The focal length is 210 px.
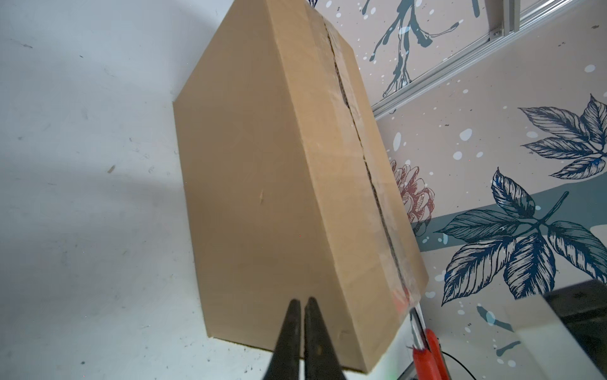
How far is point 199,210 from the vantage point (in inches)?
7.78

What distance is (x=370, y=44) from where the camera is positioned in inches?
24.68

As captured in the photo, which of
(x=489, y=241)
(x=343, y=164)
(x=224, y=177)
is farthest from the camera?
(x=489, y=241)

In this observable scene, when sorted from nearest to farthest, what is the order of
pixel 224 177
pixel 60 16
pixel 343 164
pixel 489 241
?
pixel 343 164, pixel 224 177, pixel 60 16, pixel 489 241

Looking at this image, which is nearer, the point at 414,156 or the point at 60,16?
the point at 60,16

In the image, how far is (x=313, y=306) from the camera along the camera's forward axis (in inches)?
3.39

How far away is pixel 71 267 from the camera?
0.15 metres

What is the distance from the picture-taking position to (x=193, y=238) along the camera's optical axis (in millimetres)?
207

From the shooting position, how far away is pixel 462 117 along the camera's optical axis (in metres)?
0.65

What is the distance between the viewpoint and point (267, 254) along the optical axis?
0.13 meters

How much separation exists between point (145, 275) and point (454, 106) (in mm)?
842

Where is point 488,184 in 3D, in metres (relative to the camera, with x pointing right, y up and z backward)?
(0.506, 0.003, -0.577)

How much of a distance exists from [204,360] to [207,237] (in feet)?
0.34

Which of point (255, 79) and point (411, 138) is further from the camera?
point (411, 138)

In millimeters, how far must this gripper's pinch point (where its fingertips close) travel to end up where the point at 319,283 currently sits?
16

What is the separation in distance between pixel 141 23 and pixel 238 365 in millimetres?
360

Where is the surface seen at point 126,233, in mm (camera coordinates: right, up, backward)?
(-146, -38, -177)

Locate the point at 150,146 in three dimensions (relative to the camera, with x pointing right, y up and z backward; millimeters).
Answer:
(-150, 36, -211)

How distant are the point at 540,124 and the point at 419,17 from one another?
0.40 m

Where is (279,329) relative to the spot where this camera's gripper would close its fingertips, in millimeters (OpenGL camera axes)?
(-13, -30, -33)

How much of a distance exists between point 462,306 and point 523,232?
232 mm

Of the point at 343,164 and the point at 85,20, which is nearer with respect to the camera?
the point at 343,164

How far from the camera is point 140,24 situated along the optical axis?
0.791 feet

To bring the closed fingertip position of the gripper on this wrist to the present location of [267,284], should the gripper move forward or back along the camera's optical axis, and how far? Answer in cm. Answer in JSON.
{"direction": "forward", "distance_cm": 4.0}

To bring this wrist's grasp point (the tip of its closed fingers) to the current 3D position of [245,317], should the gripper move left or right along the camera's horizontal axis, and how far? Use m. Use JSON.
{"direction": "left", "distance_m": 0.040}

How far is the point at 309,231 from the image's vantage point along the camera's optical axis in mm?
111

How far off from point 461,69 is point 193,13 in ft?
2.52
